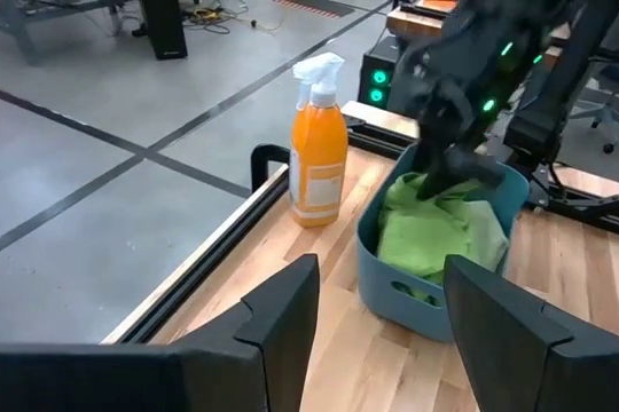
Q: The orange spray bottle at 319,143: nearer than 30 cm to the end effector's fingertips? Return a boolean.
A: false
